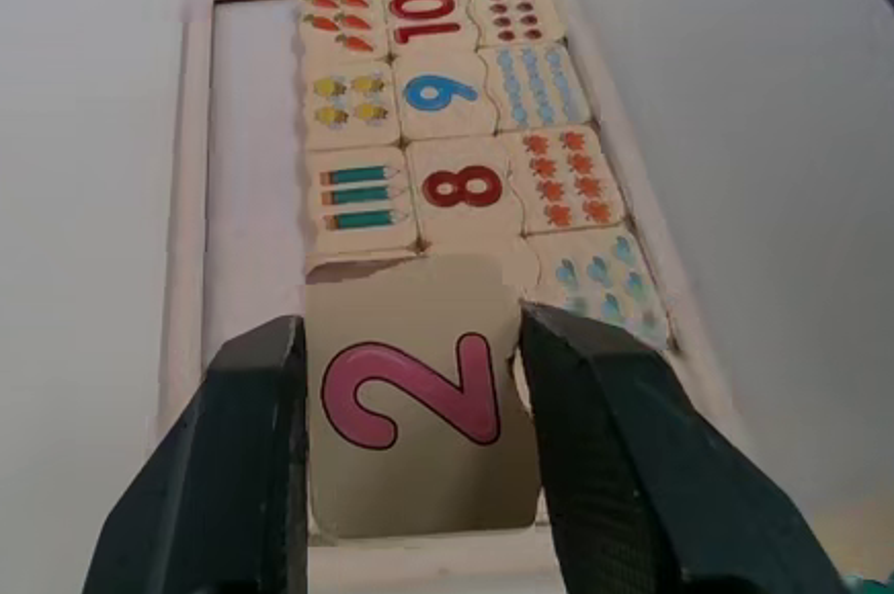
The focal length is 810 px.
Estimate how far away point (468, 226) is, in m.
0.210
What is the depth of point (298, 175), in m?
0.225
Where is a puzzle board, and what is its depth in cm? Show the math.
Pixel: (495, 138)
Opposite edges: (174, 190), (656, 205)
Span in the image = √((656 − 174)² + (205 − 190)²) = 482 px
Actual span ≈ 13.0 cm
Distance = focal length × actual span / span in the image = 810 × 13.0 / 482 = 21.8 cm
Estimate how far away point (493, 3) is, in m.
0.261
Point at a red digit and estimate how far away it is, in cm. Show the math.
Pixel: (445, 189)
Opposite edges: (423, 185), (501, 185)
Span in the image = 501 − 423 = 78 px
Actual span ≈ 2.1 cm
Distance = focal length × actual span / span in the image = 810 × 2.1 / 78 = 21.8 cm
